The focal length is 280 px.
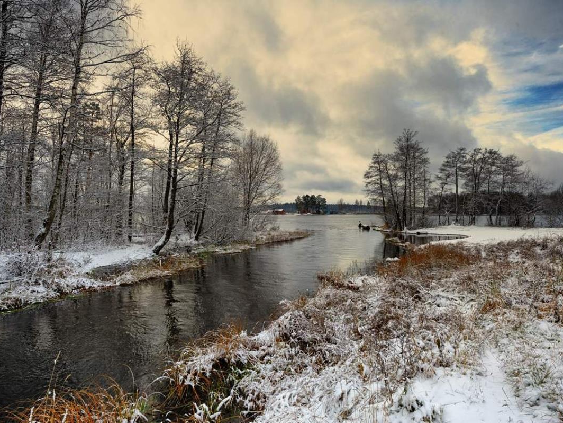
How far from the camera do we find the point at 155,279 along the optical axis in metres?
13.6

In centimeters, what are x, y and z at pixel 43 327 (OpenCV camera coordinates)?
(-656, 320, 746)

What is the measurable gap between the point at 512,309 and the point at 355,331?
3.28 m

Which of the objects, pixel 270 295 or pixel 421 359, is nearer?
pixel 421 359

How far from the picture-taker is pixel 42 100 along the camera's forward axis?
26.8ft

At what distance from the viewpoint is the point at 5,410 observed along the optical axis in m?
4.34

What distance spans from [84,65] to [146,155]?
634cm

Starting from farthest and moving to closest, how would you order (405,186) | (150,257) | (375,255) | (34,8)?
(405,186) > (375,255) > (150,257) > (34,8)

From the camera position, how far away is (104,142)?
1938cm

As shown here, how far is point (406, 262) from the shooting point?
14.4 m

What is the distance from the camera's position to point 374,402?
367 centimetres

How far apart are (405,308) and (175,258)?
1439 cm

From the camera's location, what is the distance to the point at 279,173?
35.9 m

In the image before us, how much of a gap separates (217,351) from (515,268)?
9.46 m

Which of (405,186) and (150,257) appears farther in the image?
(405,186)

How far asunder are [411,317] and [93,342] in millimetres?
7445

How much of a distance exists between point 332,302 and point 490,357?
420 centimetres

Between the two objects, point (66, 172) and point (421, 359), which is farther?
point (66, 172)

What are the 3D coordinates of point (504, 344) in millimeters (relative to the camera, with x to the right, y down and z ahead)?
(3545, 2129, 4682)

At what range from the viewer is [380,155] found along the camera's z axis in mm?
41917

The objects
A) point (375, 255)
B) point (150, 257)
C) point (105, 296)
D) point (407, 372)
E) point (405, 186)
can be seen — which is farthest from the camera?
point (405, 186)

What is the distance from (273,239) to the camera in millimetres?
32835

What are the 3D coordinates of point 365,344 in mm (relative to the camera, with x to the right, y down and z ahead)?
(1536, 2444, 5255)
